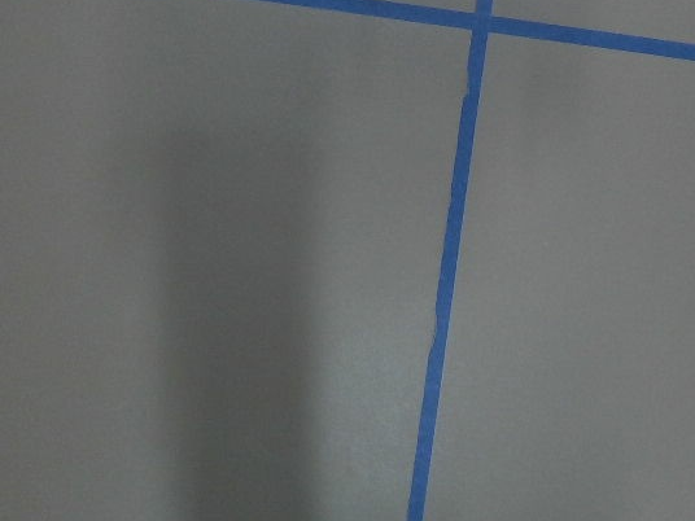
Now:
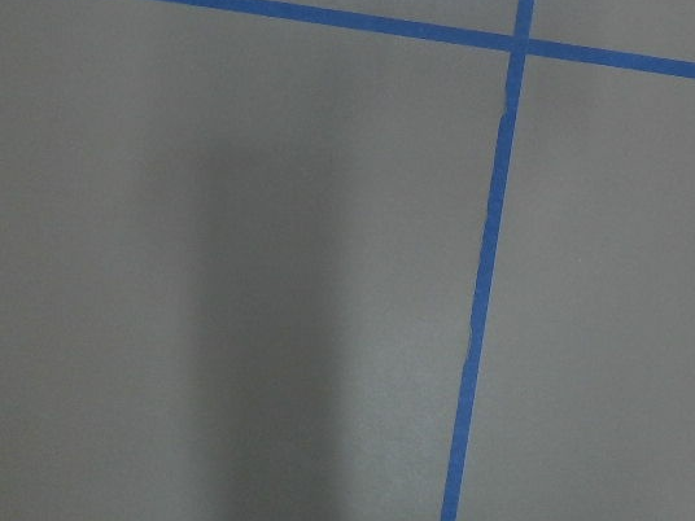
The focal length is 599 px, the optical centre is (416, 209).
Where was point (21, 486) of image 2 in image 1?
out of view
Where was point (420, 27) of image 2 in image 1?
[379, 5]
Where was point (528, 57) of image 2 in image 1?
[491, 35]
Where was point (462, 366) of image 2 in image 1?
[428, 354]
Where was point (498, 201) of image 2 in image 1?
[462, 185]
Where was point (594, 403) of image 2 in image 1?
[563, 389]
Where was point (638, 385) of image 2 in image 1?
[607, 370]
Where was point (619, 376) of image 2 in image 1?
[588, 361]
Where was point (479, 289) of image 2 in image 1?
[444, 275]
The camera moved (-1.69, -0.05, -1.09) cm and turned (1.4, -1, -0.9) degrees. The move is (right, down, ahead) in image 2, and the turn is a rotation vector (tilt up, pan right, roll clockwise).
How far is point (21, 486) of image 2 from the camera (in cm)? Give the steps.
Same point in image 1: out of view, so can't triangulate
Depth ≈ 38.4 cm
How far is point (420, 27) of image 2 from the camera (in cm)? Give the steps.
Same point in image 1: (379, 5)
Lens distortion: small
Corrected for the turn = (379, 5) rotated by (-1.4, 1, 0.9) degrees = (393, 21)
Disparity in x = 393 − 420 = -27 px
Pixels from centre = 393 − 416 = -23 px
Depth = (focal length × move right − pixels from centre × move ahead) ÷ disparity = (599 × (-1.69) − (-23) × (-1.09)) ÷ (-27) = (-1012.31 − 25.07) ÷ (-27) = -1037.38 ÷ (-27) = 38.4 cm
